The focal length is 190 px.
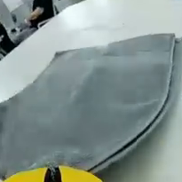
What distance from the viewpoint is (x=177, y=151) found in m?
0.179

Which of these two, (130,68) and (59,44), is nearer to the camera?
(130,68)

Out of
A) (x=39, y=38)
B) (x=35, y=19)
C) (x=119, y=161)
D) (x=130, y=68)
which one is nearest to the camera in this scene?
(x=119, y=161)

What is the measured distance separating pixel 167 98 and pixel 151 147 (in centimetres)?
7.4

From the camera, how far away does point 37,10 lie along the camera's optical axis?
7.194ft

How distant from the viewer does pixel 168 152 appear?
185mm

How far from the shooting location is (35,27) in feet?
7.521

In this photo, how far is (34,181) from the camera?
0.286ft

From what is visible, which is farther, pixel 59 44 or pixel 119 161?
pixel 59 44

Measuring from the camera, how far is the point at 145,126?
0.211m

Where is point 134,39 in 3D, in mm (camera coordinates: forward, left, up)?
(385, -96, 107)

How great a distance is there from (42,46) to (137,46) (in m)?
0.489

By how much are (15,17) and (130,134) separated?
4.092 m

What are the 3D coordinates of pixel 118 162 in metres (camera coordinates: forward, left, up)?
(0.206, -0.035, -0.081)

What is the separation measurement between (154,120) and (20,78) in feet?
1.497

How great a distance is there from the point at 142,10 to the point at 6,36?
240.1cm

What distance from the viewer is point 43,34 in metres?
0.916

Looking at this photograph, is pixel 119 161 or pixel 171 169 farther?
pixel 119 161

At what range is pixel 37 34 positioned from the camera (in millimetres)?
1009

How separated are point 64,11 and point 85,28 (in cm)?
67.6

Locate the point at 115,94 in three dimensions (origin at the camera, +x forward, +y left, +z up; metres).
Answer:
(0.274, -0.037, -0.005)

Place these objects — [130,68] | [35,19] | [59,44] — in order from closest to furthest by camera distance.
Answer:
[130,68] → [59,44] → [35,19]

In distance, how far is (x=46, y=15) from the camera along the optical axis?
2.261 meters
